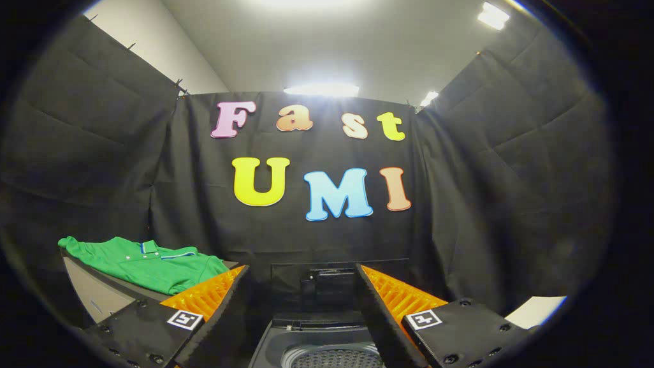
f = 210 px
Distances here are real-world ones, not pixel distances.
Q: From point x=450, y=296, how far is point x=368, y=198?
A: ~31.2 in
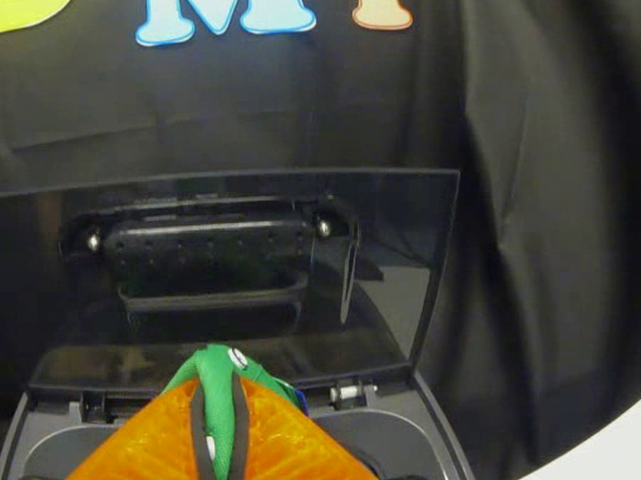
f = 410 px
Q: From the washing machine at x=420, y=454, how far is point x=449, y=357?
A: ~32.0 in
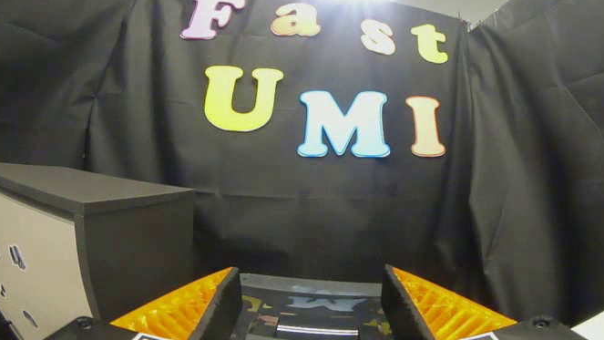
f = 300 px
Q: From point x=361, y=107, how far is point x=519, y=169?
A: ~27.8 in
